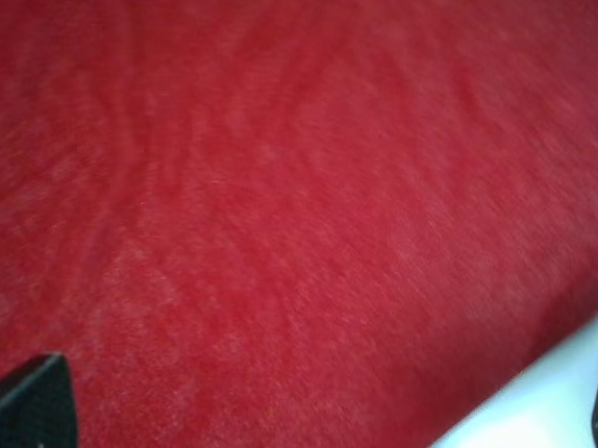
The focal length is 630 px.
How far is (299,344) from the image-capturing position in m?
0.378

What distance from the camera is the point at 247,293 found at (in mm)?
381

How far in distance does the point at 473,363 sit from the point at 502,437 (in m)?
0.046

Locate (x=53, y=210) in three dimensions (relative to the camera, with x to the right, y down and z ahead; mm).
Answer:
(-146, -8, 384)

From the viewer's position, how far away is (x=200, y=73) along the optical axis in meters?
0.397

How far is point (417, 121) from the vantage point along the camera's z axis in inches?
15.67

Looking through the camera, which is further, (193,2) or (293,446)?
(193,2)

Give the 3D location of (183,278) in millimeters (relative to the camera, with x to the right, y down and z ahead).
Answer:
(-69, 33, 381)

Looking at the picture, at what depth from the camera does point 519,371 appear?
381mm

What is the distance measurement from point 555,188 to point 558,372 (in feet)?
0.373

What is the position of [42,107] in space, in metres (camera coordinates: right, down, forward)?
(-0.155, -0.070, 0.392)

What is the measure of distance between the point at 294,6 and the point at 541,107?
0.555 ft

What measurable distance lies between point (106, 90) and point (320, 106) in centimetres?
13.1

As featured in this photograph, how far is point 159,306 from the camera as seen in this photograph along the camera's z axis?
14.88 inches

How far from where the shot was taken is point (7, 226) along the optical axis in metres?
0.382

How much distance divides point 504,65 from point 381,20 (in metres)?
0.083

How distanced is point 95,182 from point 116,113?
0.147 feet

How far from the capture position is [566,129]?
40.1 cm

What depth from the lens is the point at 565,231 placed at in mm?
392
